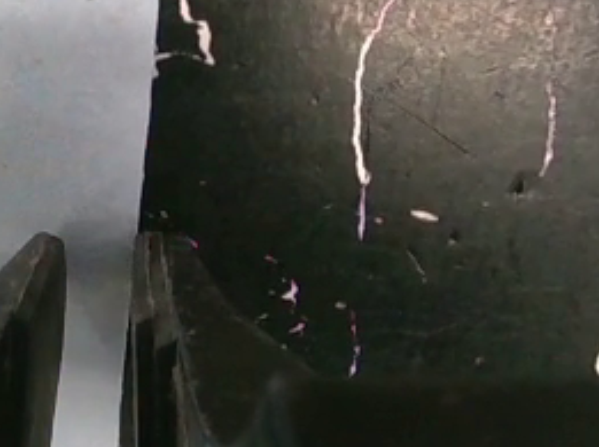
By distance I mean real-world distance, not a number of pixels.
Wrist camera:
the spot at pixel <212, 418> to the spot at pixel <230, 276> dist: 8.2 centimetres
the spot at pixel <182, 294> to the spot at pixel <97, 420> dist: 6.7 centimetres
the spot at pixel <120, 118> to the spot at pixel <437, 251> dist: 5.6 centimetres
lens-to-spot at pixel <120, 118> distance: 13.8 centimetres
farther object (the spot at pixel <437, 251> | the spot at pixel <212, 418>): The spot at pixel <437, 251>
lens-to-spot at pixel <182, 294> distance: 11.2 centimetres
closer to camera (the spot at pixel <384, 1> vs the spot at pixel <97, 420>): The spot at pixel <384, 1>
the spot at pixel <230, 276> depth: 15.4 centimetres
